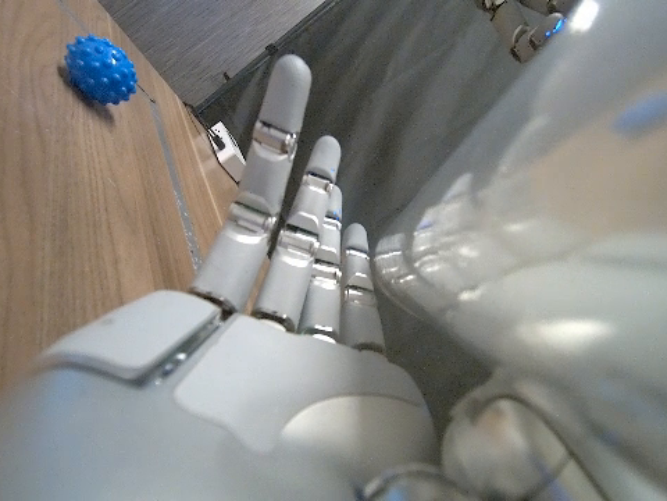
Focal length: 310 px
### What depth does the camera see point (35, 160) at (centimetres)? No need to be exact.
I'd estimate 26 cm.

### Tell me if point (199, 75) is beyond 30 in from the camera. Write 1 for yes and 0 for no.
1

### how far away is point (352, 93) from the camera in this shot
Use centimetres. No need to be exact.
76 cm from the camera.

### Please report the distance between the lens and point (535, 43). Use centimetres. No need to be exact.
Approximately 25 cm.

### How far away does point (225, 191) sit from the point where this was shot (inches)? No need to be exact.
Its depth is about 27 in.

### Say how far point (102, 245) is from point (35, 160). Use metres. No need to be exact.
Somewhere around 0.07 m.

